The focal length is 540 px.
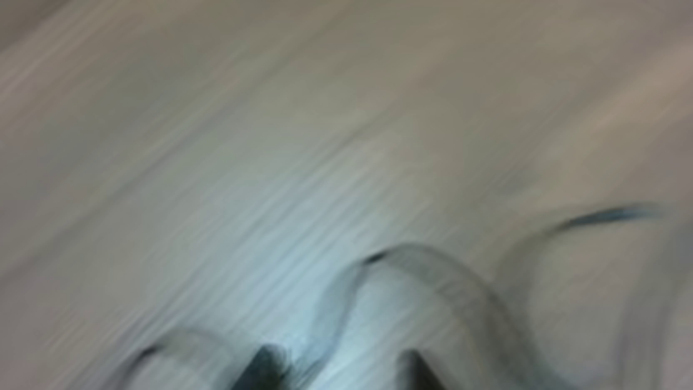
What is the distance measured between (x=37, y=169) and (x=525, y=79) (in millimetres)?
392

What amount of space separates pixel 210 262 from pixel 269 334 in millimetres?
69

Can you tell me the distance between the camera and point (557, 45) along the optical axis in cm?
41.7

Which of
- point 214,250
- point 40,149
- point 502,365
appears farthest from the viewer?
point 40,149

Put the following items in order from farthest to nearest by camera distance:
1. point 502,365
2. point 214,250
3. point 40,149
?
point 40,149 → point 214,250 → point 502,365

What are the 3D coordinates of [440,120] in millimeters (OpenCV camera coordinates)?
(72, -57, 413)

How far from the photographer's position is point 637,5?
418 mm

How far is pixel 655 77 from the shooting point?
0.405 meters

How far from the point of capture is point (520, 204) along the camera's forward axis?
395 mm

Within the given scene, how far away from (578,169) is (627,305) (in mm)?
101

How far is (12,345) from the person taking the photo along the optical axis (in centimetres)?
40.5

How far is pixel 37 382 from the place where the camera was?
39.8cm

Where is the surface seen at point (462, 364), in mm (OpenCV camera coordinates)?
(80, 117, 377)

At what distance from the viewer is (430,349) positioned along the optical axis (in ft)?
1.249

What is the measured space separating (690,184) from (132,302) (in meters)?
0.418

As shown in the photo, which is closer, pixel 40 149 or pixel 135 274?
pixel 135 274

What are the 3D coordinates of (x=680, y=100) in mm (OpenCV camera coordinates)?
(252, -71, 400)

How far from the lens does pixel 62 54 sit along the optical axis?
450 mm

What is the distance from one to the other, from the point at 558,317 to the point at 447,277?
0.267 ft

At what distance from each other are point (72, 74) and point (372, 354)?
1.084ft

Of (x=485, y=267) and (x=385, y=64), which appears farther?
(x=385, y=64)

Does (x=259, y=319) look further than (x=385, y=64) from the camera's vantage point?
No

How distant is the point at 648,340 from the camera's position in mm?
370
